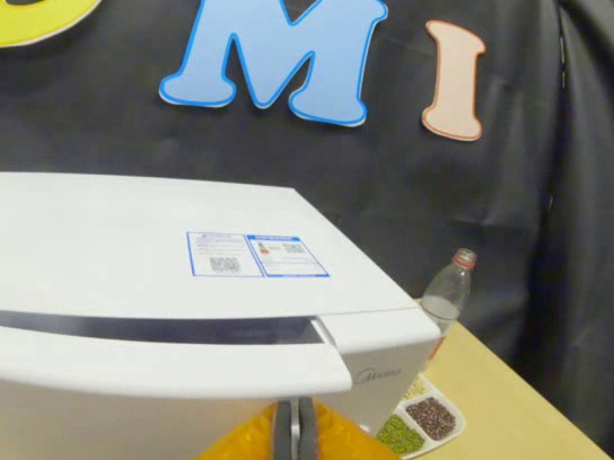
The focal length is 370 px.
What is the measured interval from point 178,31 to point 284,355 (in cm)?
54.7

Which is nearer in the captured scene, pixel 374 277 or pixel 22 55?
pixel 374 277

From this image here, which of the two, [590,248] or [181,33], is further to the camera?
[590,248]

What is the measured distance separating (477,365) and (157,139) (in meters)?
0.703

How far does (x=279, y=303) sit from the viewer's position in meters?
0.197

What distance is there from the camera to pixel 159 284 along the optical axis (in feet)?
0.612

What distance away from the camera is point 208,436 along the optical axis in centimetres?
14.1

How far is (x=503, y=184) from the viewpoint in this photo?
79.5 centimetres

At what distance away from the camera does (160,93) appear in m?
0.484

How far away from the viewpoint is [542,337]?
2.678 ft

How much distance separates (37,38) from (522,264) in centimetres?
116.8

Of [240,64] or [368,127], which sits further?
[368,127]

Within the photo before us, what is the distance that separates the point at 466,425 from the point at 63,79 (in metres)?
0.833

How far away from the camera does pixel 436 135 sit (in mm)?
711

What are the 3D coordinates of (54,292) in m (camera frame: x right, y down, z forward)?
(-0.131, 0.036, 0.152)

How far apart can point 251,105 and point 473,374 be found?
0.645 meters

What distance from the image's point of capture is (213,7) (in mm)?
459

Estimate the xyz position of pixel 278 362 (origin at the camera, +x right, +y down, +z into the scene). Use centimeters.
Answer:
(-1.2, 6.6, 14.9)

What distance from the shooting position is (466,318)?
2.786ft

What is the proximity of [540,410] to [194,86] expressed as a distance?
84.8 centimetres

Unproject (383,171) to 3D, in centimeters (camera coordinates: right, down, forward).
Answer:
(15.1, -13.0, 69.3)

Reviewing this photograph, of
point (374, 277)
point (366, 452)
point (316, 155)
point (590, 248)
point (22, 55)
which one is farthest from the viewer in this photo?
point (590, 248)

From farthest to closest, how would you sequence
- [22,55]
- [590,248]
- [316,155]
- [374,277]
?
[590,248]
[316,155]
[22,55]
[374,277]
